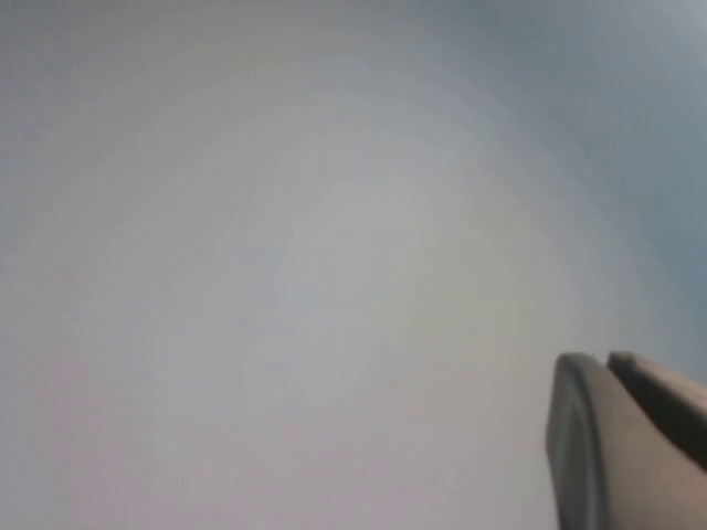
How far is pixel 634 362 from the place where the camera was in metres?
0.108

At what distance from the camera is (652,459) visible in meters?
0.079

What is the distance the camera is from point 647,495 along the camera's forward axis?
2.81 inches

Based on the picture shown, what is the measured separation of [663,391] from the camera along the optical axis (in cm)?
9.6

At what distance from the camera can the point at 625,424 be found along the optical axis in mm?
88

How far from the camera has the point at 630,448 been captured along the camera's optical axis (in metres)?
0.082

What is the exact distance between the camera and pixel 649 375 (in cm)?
10.2

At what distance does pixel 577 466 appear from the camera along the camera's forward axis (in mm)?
102

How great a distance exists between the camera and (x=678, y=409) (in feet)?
0.300

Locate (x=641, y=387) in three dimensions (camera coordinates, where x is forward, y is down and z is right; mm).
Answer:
(98, 17, 43)
